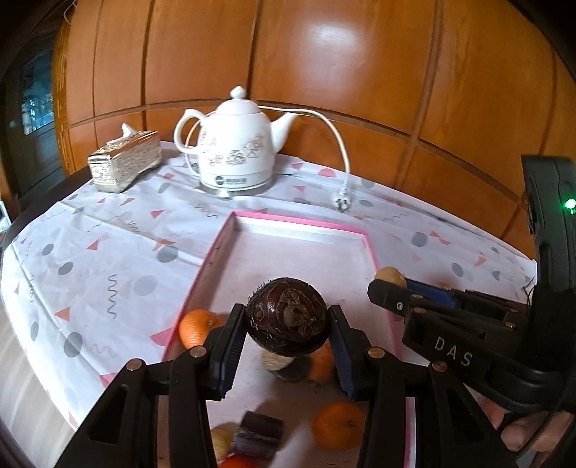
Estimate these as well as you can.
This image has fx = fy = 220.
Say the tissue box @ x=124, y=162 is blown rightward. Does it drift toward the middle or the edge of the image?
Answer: the middle
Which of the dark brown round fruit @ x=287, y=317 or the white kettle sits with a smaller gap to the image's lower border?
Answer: the dark brown round fruit
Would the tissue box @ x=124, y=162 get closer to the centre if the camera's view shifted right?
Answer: no
